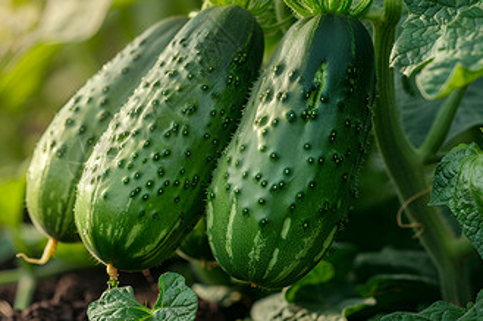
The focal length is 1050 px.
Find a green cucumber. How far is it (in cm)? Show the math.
Location: (294, 154)
Endpoints: (247, 280), (344, 16)
Span in the image = √((344 - 247)² + (280 - 16)²) = 281 px
Physical span ≈ 10.9 cm
Distance = focal length · physical span / span in the image = 1050 · 10.9 / 281 = 40.7 cm
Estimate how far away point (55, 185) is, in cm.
45.2
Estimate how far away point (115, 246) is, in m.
0.42
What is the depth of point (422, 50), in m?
0.39
